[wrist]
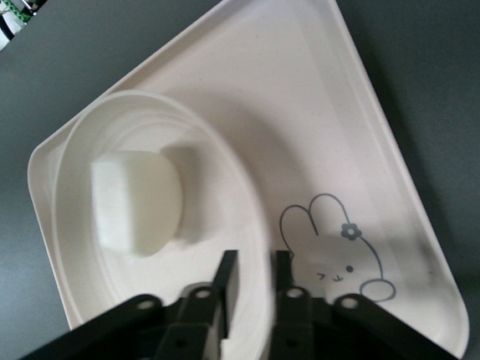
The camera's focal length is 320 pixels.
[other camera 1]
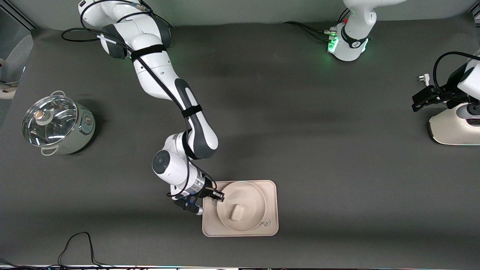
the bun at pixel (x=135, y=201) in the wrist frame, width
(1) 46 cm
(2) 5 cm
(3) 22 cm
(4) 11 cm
2
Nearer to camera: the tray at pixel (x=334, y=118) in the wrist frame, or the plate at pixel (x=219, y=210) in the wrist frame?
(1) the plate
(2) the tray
2
